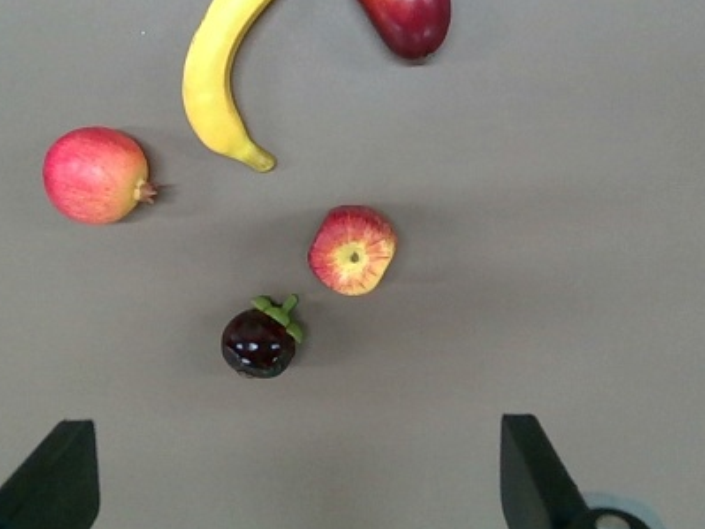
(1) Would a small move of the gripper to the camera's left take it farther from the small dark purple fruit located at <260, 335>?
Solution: no
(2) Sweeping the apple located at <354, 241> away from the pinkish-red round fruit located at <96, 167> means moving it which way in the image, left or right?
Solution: right
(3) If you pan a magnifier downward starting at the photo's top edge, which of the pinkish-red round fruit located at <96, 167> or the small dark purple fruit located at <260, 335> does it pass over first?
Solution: the pinkish-red round fruit
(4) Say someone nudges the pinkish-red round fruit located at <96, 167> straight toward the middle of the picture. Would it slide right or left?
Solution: right
